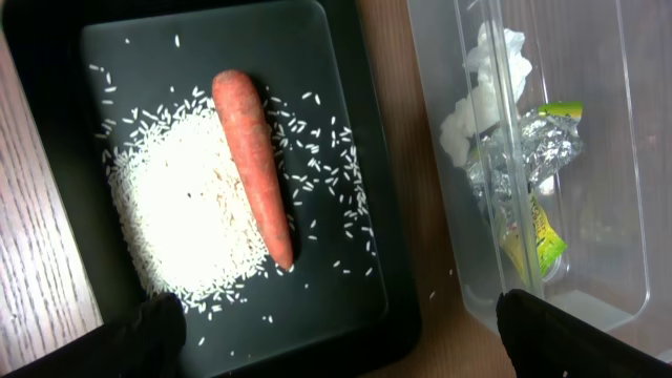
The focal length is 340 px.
With x growing to the right, is centre_x minus the rice's x less than zero?
=> No
Where should a robot be, left or right of the rice, to push it away from the side edge of the picture it's nearest?
=> Left
